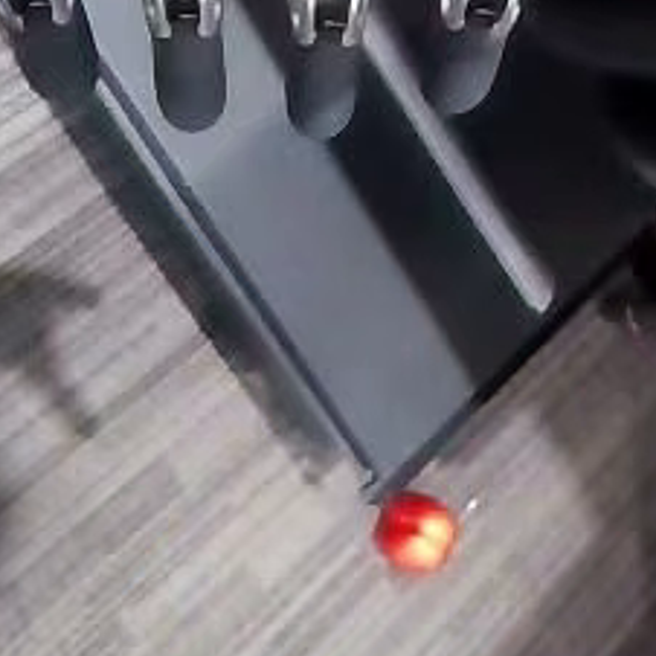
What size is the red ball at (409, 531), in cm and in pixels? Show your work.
Actual size ≈ 5.5 cm
Edges: (379, 521), (454, 546)
Apparent size = sqrt((454 - 379)^2 + (546 - 521)^2) = 79 px
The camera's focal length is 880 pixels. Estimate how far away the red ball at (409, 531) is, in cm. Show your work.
Distance = focal length * actual size / apparent size = 880 * 5.5 / 79 = 61.3 cm
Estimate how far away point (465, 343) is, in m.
0.521
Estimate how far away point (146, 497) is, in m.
0.597
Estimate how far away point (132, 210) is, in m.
0.594
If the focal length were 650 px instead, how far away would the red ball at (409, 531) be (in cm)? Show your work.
Distance = focal length * actual size / apparent size = 650 * 5.5 / 79 = 45.3 cm
